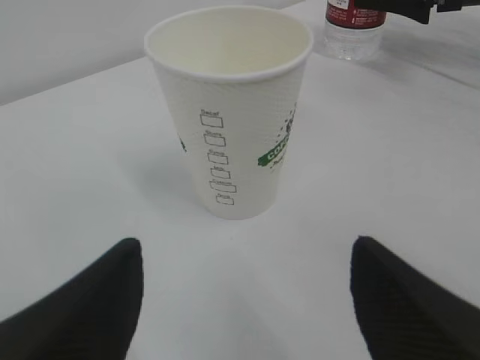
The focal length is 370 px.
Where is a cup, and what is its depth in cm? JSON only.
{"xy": [233, 112], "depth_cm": 17.9}
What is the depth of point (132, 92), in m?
0.385
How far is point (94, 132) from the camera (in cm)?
33.6
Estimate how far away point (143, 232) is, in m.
0.250
